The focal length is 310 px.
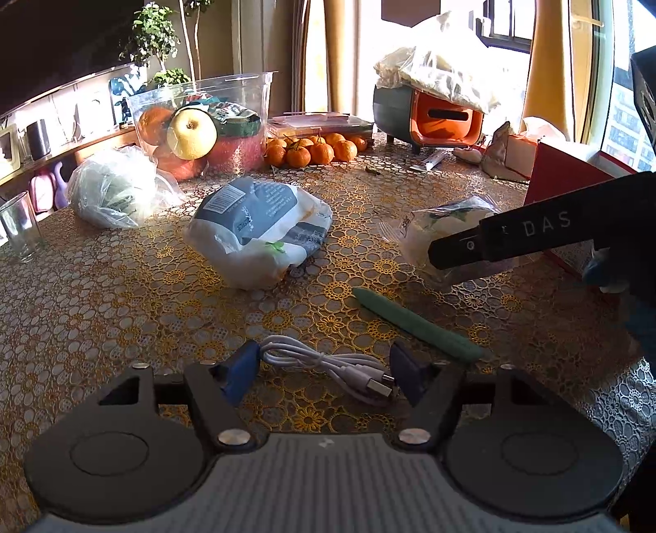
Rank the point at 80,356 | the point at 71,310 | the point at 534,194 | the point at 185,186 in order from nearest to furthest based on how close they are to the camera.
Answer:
the point at 80,356
the point at 71,310
the point at 534,194
the point at 185,186

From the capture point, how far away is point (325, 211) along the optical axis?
0.27m

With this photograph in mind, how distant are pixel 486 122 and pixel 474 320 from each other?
0.53 meters

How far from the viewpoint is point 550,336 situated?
17.8 cm

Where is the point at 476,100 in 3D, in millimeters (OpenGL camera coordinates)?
(268, 304, -430)

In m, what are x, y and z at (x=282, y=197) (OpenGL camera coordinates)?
(-0.036, 0.066, -0.258)

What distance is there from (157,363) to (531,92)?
923mm

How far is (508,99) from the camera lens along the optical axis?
0.46 m

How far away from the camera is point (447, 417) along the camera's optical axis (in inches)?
2.61

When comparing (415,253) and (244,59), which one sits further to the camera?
(244,59)

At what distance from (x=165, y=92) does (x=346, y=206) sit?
12.16 inches

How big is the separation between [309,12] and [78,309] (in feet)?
5.13

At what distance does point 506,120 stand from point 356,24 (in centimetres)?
122.4

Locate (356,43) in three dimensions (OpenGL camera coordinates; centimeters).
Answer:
(16.2, 118.4, -125.5)

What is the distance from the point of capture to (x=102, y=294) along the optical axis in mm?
214

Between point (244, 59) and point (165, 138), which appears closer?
point (165, 138)

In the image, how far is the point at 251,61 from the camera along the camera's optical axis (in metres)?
1.30

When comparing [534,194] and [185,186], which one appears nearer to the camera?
[534,194]

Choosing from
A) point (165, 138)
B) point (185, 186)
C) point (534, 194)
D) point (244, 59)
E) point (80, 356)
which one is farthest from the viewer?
point (244, 59)

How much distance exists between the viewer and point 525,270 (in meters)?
0.24

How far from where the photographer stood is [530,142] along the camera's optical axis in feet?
1.37

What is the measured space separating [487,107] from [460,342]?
49.2cm

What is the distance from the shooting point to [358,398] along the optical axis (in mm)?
151
